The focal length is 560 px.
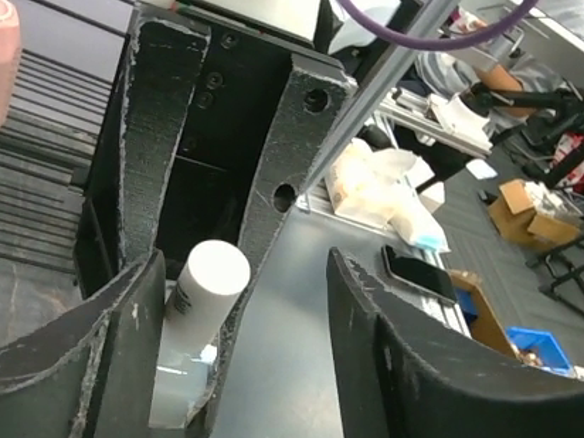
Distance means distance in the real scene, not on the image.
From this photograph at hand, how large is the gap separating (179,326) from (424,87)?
151.8 centimetres

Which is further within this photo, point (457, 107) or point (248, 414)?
point (457, 107)

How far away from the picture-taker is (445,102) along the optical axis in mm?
1467

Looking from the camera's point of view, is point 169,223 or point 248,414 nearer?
point 169,223

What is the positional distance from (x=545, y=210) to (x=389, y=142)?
235.7cm

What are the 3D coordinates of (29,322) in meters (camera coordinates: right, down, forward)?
(-0.263, 0.104, 0.541)

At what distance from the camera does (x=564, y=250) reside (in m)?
3.407

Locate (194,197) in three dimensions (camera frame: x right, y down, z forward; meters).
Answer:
(-0.036, -0.008, 0.201)

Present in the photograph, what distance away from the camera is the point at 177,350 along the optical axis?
0.465 feet

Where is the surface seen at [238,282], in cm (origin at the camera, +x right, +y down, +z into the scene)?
(-1.2, 1.5, 12.9)

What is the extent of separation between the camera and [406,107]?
1456 mm

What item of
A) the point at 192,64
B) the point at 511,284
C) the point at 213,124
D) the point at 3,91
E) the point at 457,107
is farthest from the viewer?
the point at 511,284

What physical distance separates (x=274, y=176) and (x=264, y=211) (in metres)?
0.012

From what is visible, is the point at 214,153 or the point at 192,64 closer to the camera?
the point at 192,64

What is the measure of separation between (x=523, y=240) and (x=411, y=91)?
2.078 m

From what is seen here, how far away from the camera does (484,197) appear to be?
11.201ft

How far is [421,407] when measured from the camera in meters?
0.067

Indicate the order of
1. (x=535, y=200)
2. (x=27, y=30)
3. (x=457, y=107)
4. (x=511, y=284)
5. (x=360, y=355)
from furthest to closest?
(x=535, y=200) > (x=511, y=284) > (x=457, y=107) > (x=27, y=30) > (x=360, y=355)

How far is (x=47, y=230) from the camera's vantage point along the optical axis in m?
0.618

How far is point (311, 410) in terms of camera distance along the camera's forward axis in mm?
661

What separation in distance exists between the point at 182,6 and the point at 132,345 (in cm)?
11.0

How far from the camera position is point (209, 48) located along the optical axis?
170mm

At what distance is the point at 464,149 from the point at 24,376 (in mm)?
1494
